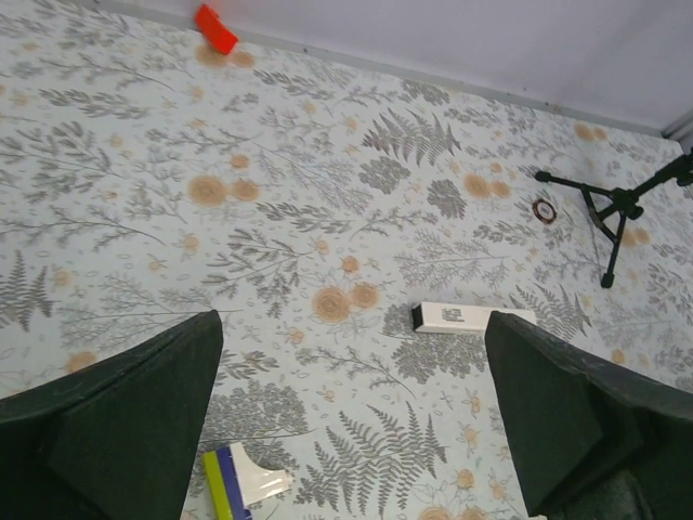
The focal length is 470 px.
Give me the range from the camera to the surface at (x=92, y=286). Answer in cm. The surface at (x=92, y=286) sits about 42.9 cm away.
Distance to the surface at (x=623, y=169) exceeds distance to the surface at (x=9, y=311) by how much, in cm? 37.6 cm behind.
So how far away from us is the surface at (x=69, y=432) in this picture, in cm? 7.3 cm or so.
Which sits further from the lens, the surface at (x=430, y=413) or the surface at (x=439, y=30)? The surface at (x=439, y=30) is further.
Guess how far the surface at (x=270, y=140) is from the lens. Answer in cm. Somewhere near 56.6 cm.
